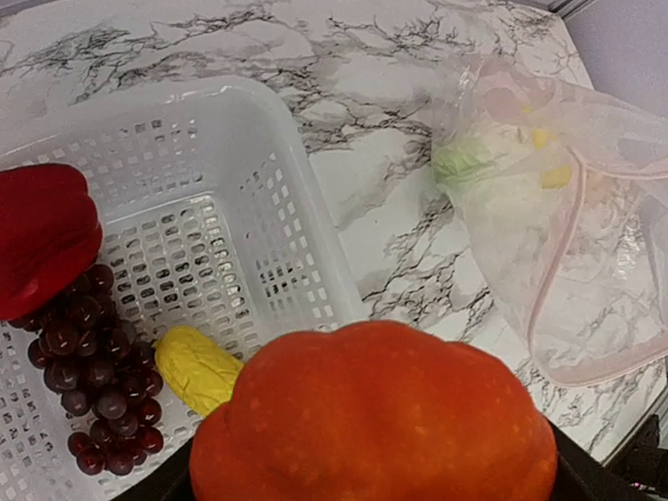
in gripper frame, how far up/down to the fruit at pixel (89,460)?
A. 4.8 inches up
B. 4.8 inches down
B
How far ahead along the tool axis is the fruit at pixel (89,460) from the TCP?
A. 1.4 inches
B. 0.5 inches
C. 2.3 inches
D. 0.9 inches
A
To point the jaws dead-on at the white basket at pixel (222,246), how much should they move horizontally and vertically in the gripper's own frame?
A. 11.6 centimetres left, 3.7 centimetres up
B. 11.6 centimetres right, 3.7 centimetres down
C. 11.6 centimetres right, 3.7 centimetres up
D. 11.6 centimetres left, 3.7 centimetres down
D
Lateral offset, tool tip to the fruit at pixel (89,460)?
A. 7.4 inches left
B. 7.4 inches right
A
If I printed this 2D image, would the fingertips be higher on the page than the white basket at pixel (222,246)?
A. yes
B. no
B
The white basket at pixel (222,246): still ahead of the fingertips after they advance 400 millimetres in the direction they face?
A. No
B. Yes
A
